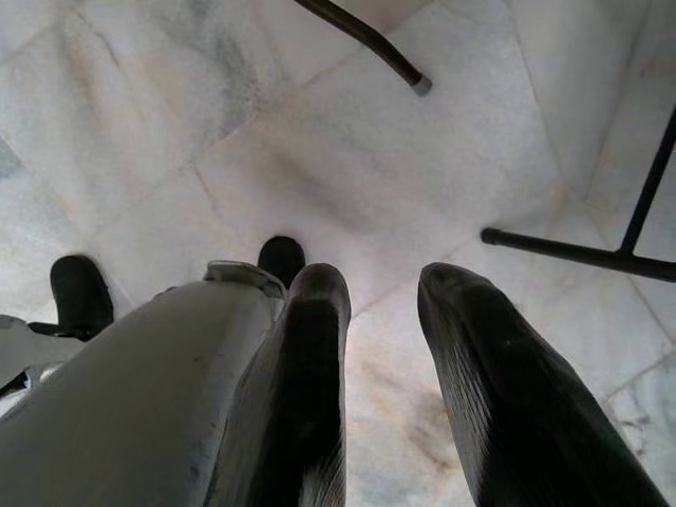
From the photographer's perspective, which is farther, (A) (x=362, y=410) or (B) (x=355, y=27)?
(A) (x=362, y=410)

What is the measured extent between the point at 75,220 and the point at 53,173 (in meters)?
0.076

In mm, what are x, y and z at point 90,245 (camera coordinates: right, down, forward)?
(-372, -4, 633)

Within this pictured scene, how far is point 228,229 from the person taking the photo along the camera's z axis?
0.638 metres

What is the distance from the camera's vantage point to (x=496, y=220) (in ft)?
2.148

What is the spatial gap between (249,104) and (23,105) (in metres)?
0.333

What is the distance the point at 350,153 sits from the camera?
0.641 metres

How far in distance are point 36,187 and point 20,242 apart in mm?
85

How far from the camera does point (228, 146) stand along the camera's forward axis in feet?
2.082

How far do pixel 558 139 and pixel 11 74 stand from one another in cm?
82.7

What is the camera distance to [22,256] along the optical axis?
63.2cm

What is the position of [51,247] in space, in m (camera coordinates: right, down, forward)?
(-0.430, -0.001, 0.632)

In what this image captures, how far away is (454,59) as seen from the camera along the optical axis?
2.109 ft

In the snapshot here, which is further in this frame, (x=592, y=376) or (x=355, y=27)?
(x=592, y=376)

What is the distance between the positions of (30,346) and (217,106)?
1.294 feet

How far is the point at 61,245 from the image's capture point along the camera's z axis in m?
0.632

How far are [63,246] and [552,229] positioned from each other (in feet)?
2.445

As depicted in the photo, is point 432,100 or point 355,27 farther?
point 432,100

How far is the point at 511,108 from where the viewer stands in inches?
25.55

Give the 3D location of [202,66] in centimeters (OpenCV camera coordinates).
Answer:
(-20.3, -27.2, 63.0)

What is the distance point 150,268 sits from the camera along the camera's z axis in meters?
0.636
